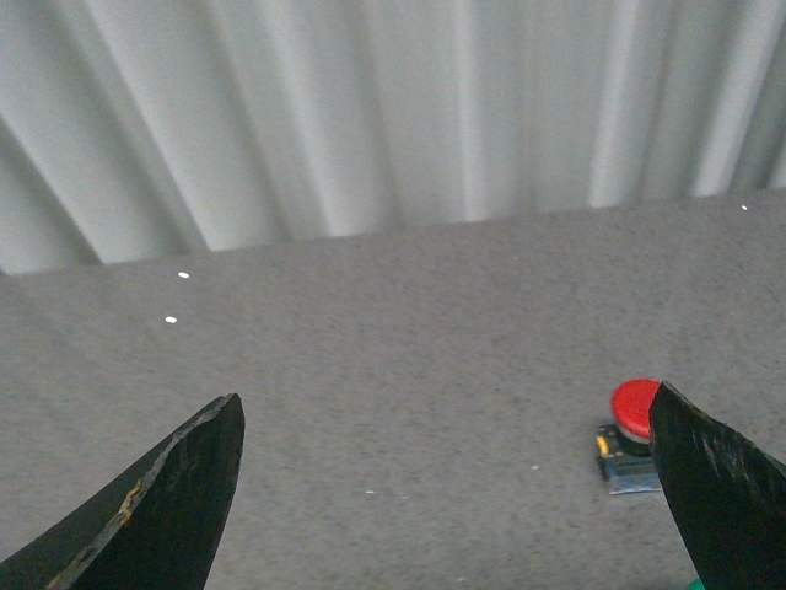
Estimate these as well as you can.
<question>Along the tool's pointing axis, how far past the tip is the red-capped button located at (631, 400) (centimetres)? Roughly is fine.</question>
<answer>Roughly 14 centimetres ahead of the tips.</answer>
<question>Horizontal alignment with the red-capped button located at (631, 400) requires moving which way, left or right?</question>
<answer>The answer is right.</answer>
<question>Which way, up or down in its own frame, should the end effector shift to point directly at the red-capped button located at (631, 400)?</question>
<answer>It's down in the gripper's frame.</answer>
